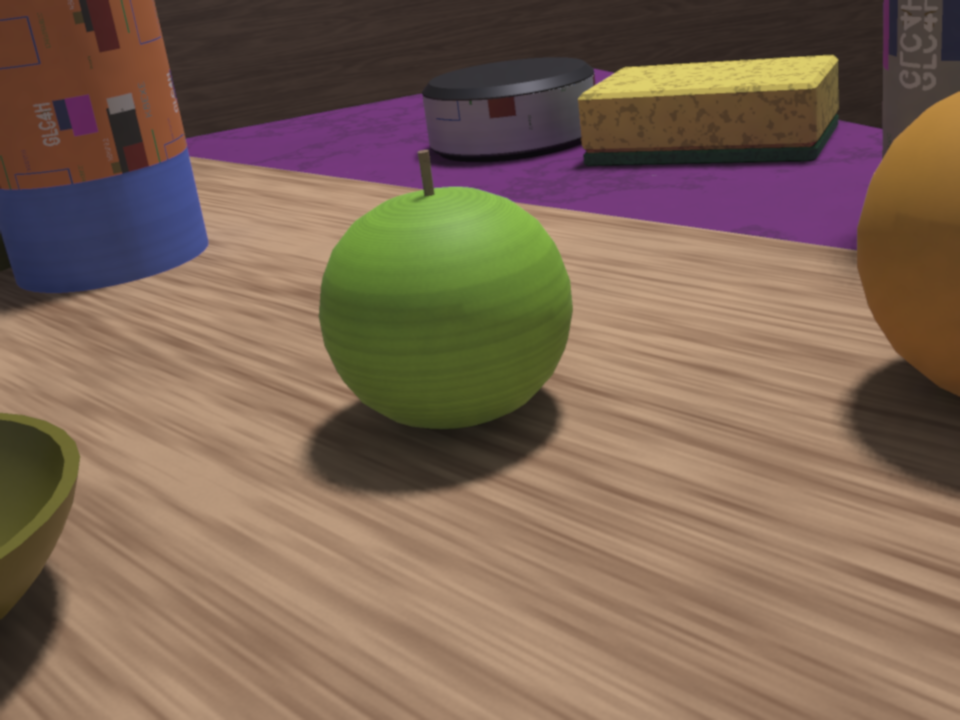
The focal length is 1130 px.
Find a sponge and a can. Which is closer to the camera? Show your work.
Sponge: pixel (711, 113), depth ≈ 46.9 cm
Can: pixel (507, 109), depth ≈ 51.8 cm
Compare the depths: 46.9 < 51.8
Answer: sponge
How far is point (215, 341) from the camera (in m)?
0.35
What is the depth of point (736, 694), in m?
0.17
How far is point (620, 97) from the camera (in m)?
0.48
